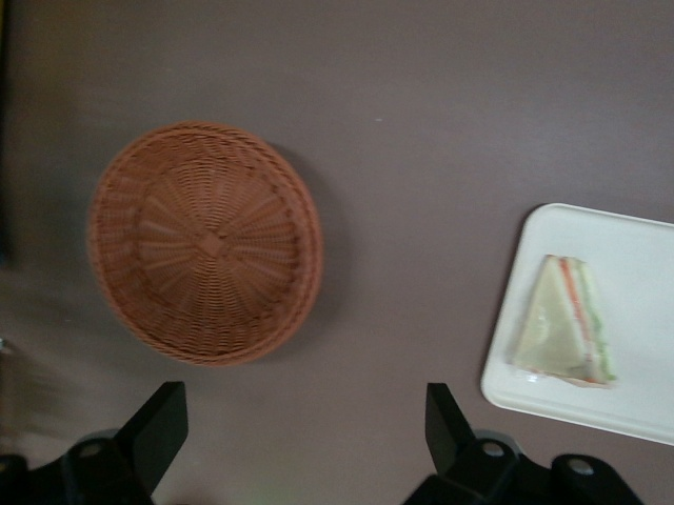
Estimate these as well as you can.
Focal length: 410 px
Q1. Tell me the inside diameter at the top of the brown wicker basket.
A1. 0.272 metres.

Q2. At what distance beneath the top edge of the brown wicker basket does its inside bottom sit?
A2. 0.045 metres.

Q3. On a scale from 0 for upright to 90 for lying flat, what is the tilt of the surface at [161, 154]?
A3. 36°.

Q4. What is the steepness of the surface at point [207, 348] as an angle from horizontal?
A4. 53°.

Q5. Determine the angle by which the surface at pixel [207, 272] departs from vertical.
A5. 88°.

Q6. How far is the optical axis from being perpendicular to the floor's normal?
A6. 78°.

